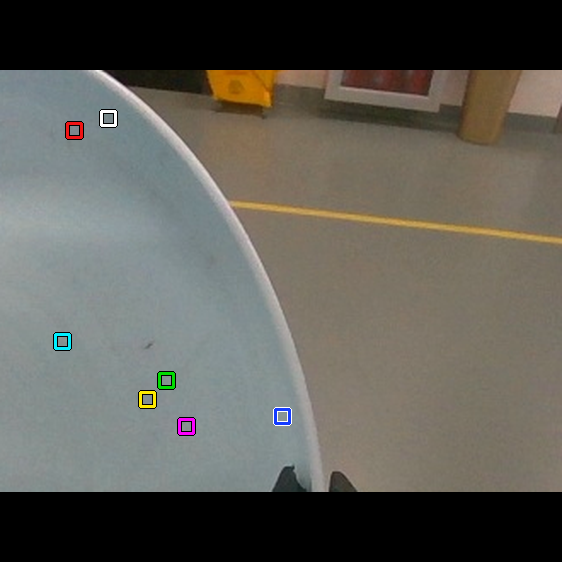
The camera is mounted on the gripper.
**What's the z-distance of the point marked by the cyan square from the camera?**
about 4.9 in

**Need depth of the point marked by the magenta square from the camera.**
about 4.3 in

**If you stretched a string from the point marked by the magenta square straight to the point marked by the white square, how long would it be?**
about 2.1 in

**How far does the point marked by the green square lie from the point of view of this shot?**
about 4.5 in

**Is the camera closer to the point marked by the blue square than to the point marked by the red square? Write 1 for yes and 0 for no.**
1

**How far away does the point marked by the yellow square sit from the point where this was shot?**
about 4.6 in

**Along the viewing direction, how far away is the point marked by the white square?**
about 4.5 in

